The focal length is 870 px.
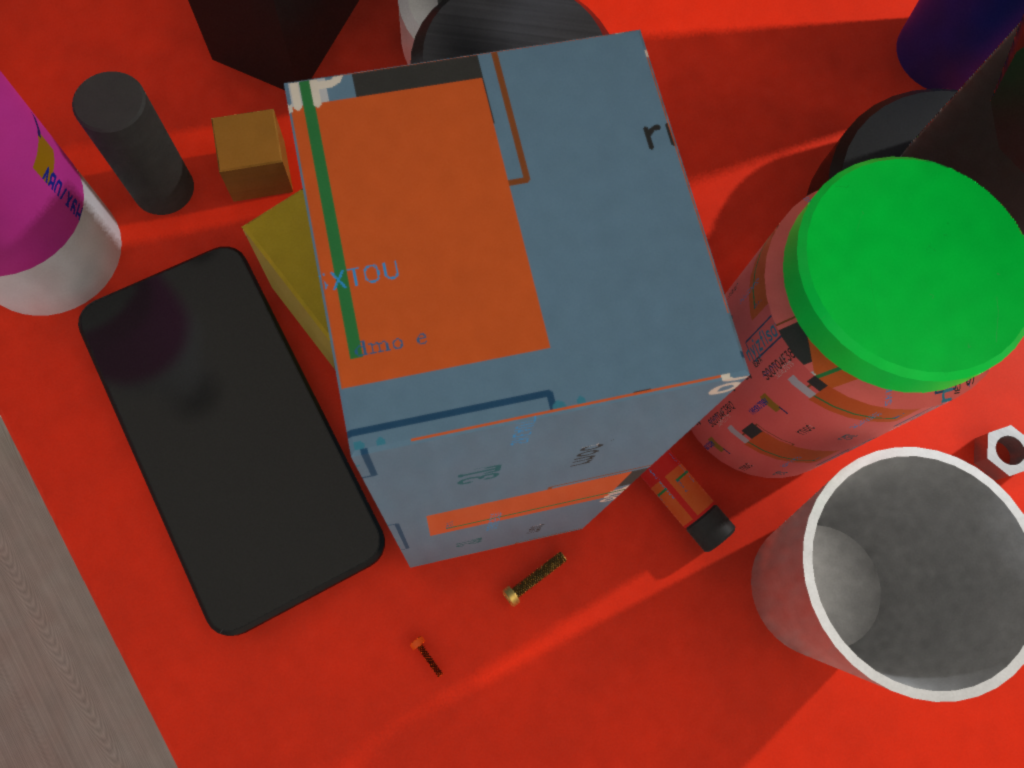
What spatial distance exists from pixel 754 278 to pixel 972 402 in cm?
16.7

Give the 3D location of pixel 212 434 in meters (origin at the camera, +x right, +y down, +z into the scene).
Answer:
(-0.119, 0.020, 0.344)

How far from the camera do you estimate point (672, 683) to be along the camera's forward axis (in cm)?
33.6

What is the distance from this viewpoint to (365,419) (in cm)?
14.4

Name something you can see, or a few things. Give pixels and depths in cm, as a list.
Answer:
- bolt (533,579): 33.8 cm
- jar (867,314): 23.9 cm

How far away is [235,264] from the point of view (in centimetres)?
36.5

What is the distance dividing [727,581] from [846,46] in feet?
0.89

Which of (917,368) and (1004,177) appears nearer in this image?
(917,368)

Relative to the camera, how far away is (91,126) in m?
0.32

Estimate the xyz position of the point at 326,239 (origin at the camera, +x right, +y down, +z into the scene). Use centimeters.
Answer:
(-3.3, -2.6, 15.3)

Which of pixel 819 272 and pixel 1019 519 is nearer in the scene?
pixel 819 272

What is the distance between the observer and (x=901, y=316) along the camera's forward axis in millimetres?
240

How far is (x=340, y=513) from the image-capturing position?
0.34m

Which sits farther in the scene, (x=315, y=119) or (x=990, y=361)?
(x=990, y=361)

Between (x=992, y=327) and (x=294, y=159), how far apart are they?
28.9cm

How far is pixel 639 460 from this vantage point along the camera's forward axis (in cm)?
21.5

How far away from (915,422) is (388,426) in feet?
0.99

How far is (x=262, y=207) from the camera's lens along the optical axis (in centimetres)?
38.3
